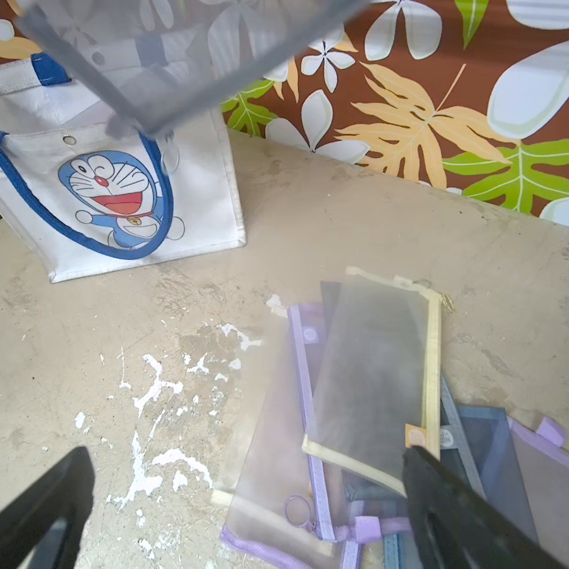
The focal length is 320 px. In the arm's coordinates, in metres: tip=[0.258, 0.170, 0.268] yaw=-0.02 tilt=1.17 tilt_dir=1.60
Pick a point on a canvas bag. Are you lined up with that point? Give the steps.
Canvas bag: at (216, 197)
Where the gripper would land, going straight down: (278, 539)
Error right in the image ≈ -0.063 m
Error up in the image ≈ 0.351 m
Image right, in the arm's axes = (cos(yaw), sin(yaw)) = (cos(-0.02), sin(-0.02)) = (1.000, -0.020)
Image up, in the arm's axes = (-sin(yaw), cos(yaw)) = (0.020, 1.000)
Move = error right * image right + error up * image up = -0.063 * (1.000, -0.020) + 0.351 * (0.020, 1.000) = (-0.056, 0.352) m
New position = tip + move = (0.258, 0.170) + (-0.056, 0.352) = (0.202, 0.522) m
Distance to move = sqrt((-0.056)^2 + 0.352^2) = 0.356 m
Lined up (within 0.02 m)? 0.356 >= 0.02, so no
